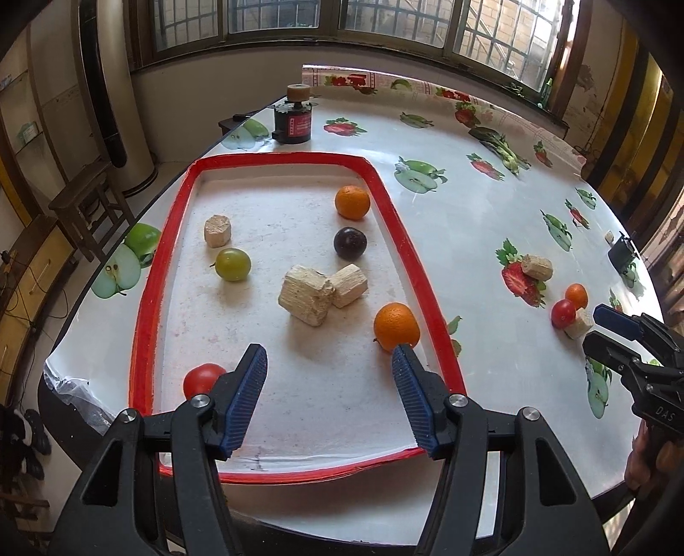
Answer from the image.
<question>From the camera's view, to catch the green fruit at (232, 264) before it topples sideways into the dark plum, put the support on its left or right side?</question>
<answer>Right</answer>
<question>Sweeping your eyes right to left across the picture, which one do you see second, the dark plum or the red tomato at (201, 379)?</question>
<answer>The red tomato</answer>
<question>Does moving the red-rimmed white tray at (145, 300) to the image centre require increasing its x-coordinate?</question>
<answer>Yes</answer>
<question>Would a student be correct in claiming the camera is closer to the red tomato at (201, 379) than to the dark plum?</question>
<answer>Yes</answer>
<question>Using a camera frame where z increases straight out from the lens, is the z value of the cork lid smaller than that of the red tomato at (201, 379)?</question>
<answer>No</answer>
